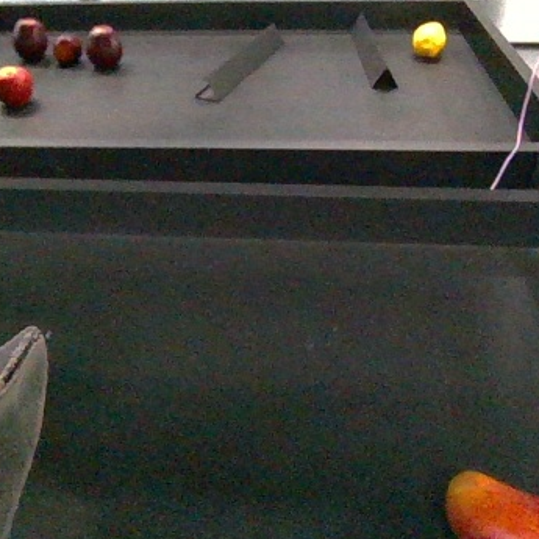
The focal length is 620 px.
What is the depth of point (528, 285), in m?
0.723
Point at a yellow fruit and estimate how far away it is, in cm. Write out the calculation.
Position in the image: (428, 41)
Opposite edges: (429, 22), (429, 61)
Size in pixels = 61 - 22 = 39 px
Real size: about 8.2 cm
Distance = focal length * real size / size in pixels = 620 * 8.2 / 39 = 130.4 cm
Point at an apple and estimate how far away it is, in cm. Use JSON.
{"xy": [517, 527], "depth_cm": 44.1}
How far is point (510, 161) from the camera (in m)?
0.852
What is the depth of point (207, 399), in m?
0.597
